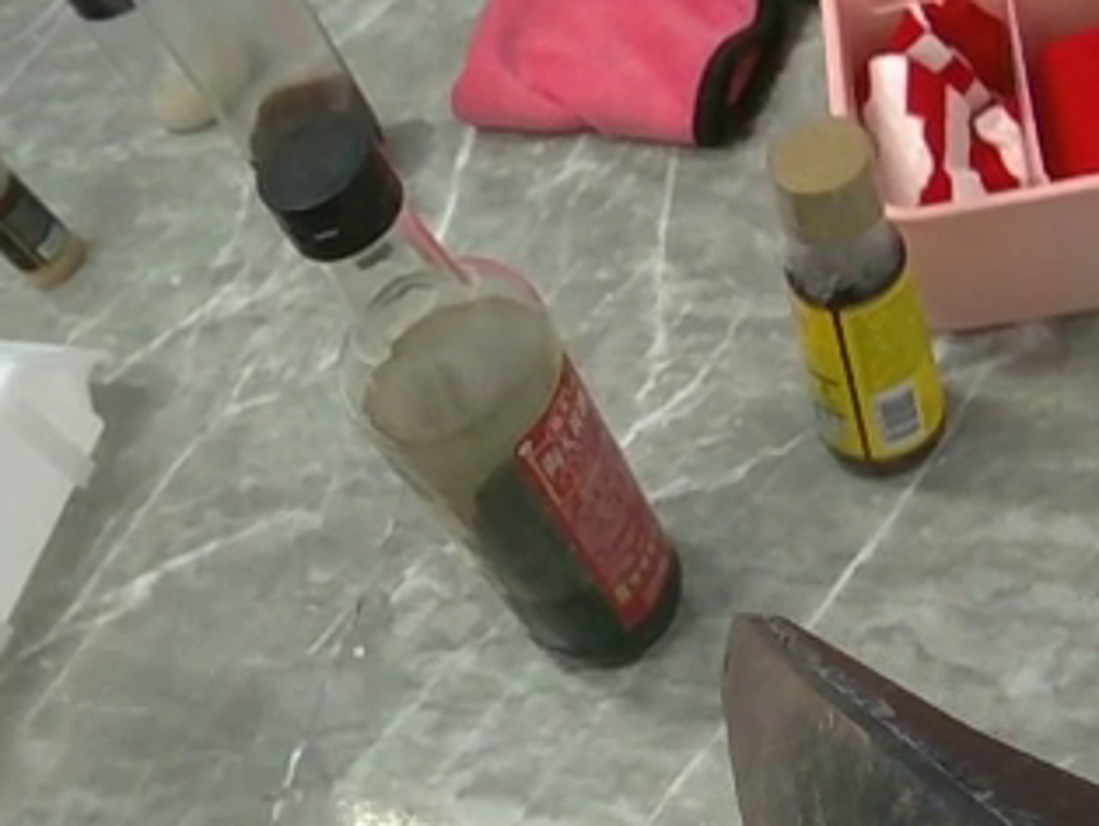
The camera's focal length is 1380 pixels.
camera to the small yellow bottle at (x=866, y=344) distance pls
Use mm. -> 437 millimeters
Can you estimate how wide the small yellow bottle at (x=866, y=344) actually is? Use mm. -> 35 millimeters
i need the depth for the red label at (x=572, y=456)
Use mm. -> 405 millimeters
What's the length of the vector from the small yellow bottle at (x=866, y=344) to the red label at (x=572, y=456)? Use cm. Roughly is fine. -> 11 centimeters
